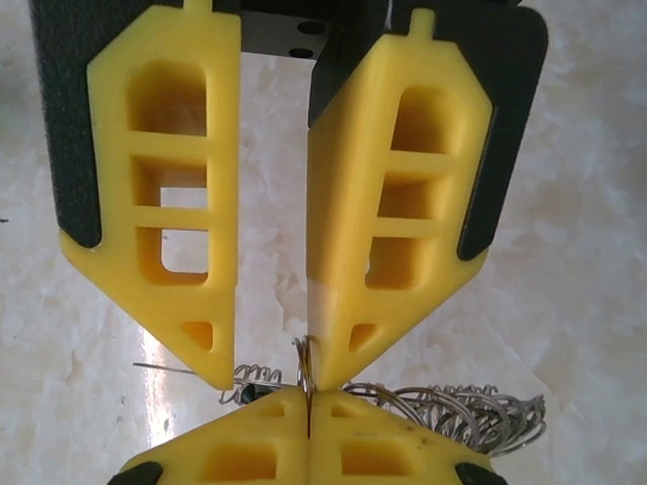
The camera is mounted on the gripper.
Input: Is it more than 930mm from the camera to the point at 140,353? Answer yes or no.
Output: no
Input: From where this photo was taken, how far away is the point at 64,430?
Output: 37.0cm
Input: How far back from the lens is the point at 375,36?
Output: 6.9cm
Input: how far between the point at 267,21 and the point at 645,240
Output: 35.9cm
